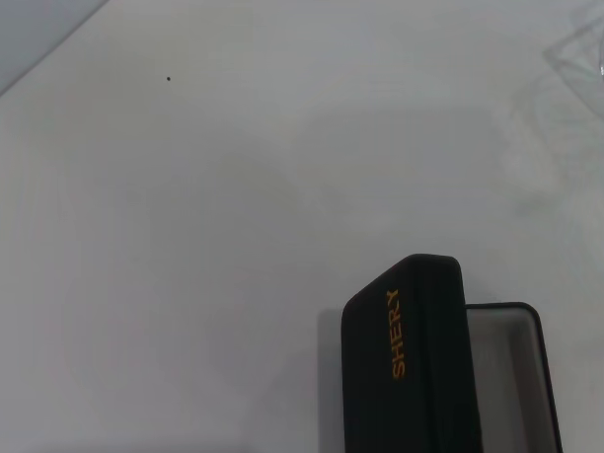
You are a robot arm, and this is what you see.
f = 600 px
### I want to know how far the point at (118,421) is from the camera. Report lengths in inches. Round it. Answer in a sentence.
Looking through the camera, the point at (118,421) is about 10 inches away.

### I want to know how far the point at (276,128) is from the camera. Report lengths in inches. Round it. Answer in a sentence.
Looking through the camera, the point at (276,128) is about 13 inches away.

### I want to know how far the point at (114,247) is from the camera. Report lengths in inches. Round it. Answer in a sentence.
Looking through the camera, the point at (114,247) is about 12 inches away.

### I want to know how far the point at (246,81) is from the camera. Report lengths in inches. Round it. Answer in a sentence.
Looking through the camera, the point at (246,81) is about 13 inches away.

